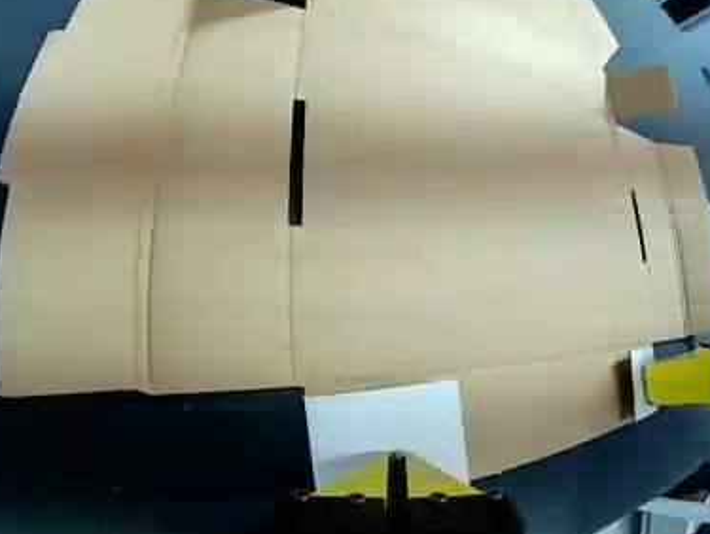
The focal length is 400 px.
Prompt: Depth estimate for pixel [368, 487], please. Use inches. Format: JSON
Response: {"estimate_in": 3.4}

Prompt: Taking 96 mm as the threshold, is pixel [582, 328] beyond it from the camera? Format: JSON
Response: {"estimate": true}

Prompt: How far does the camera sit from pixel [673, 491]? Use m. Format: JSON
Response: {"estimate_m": 1.085}

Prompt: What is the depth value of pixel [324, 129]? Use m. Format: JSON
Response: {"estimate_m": 0.126}

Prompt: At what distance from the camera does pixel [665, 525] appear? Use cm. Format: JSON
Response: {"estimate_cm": 94.3}

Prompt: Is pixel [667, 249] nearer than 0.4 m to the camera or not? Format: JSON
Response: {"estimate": true}

